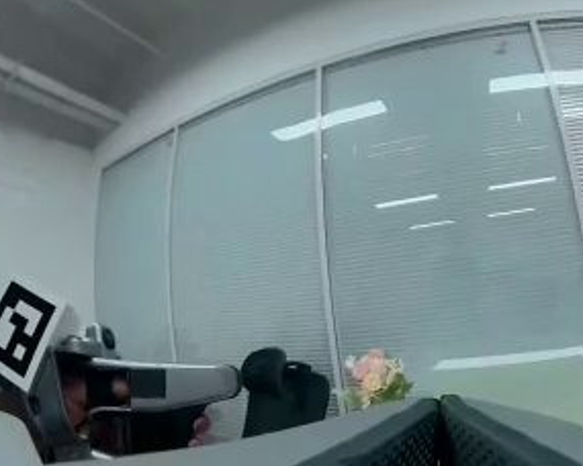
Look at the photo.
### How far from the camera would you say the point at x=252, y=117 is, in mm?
about 1891 millimetres

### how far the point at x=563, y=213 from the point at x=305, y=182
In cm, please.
about 120.2 centimetres

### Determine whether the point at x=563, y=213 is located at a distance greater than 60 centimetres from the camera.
yes

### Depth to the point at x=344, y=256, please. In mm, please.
about 1411 millimetres

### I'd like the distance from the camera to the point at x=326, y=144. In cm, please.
about 156.2 centimetres

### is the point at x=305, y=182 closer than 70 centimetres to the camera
no

